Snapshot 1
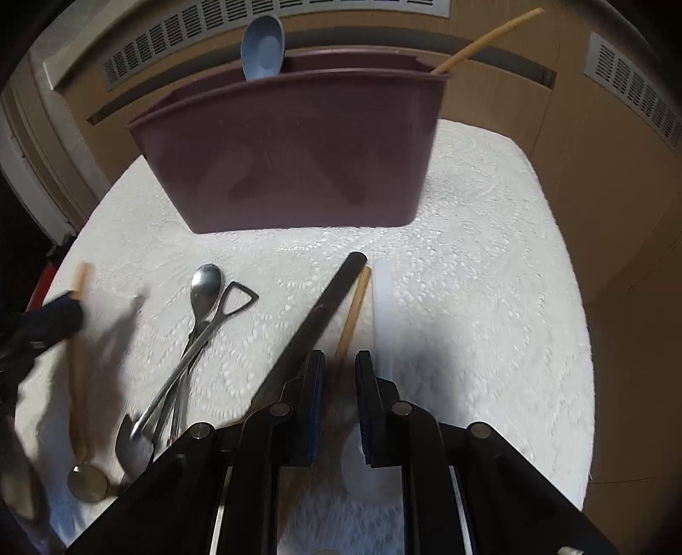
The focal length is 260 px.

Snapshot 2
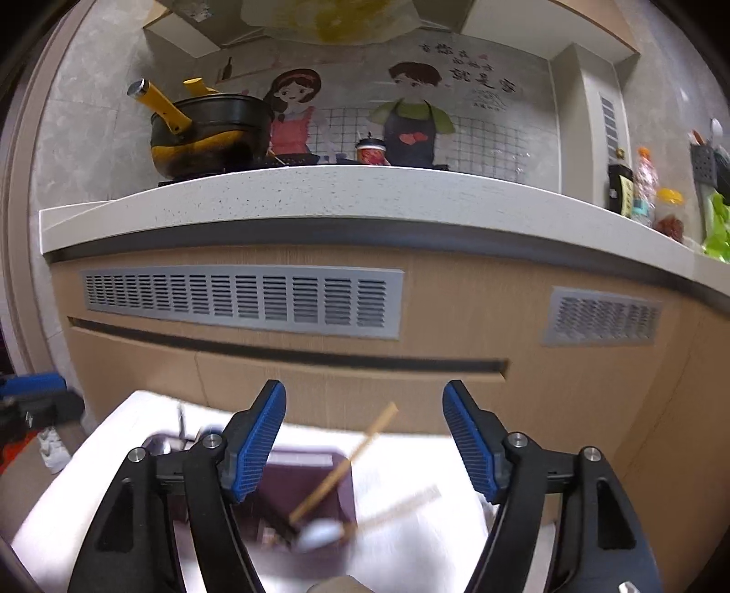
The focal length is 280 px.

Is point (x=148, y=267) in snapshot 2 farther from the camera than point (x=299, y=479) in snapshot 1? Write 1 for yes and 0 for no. 1
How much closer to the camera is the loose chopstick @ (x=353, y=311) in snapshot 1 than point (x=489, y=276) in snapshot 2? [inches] 6.0
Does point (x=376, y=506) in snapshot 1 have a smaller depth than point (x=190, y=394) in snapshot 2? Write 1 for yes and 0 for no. 1
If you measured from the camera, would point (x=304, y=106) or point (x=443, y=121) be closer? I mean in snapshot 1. point (x=304, y=106)
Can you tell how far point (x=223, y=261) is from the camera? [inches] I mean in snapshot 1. 6.6
